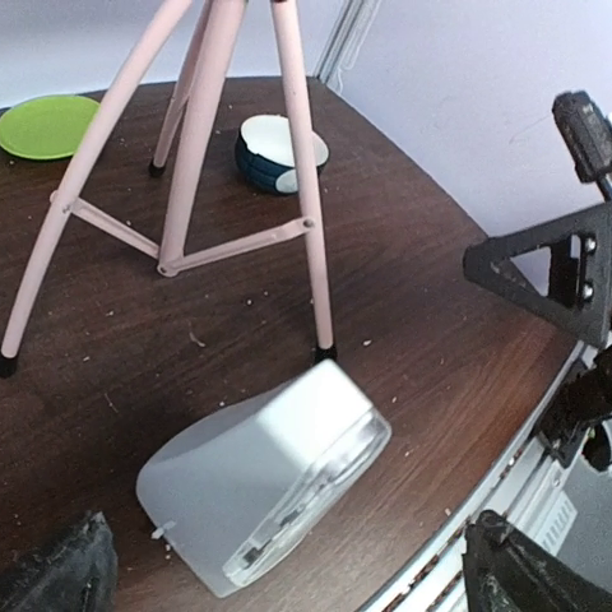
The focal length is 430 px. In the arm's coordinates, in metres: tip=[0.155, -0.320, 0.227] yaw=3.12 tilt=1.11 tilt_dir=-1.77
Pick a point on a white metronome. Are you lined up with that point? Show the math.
White metronome: pixel (236, 490)
Spot straight below the gripper: (185, 576)
Error right in the picture: about 0.001 m
Error up in the picture: about 0.031 m
Picture right, in the arm's axes = (cos(yaw), sin(yaw)) = (cos(3.12), sin(3.12)) = (-1.000, 0.022)
Picture up, in the arm's axes = (-sin(yaw), cos(yaw)) = (-0.022, -1.000)
Move = error right * picture right + error up * picture up = 0.001 * (-1.000, 0.022) + 0.031 * (-0.022, -1.000) = (-0.002, -0.031) m
New position = tip + move = (0.155, -0.320) + (-0.002, -0.031) = (0.153, -0.351) m
Distance to move = sqrt((-0.002)^2 + (-0.031)^2) = 0.031 m
Lined up (within 0.02 m)? 0.031 >= 0.02, so no
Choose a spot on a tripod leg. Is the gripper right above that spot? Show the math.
Tripod leg: pixel (287, 19)
Spot straight below the gripper: (185, 576)
Error right in the picture: about -0.019 m, ignoring height (the point only appears right of the landing spot because of the viewpoint)
Error up in the picture: about 0.222 m
Picture right, in the arm's axes = (cos(yaw), sin(yaw)) = (cos(3.12), sin(3.12)) = (-1.000, 0.022)
Picture up, in the arm's axes = (-sin(yaw), cos(yaw)) = (-0.022, -1.000)
Move = error right * picture right + error up * picture up = -0.019 * (-1.000, 0.022) + 0.222 * (-0.022, -1.000) = (0.014, -0.222) m
New position = tip + move = (0.155, -0.320) + (0.014, -0.222) = (0.169, -0.542) m
Distance to move = sqrt(0.014^2 + (-0.222)^2) = 0.222 m
Lined up (within 0.02 m)? 0.222 >= 0.02, so no
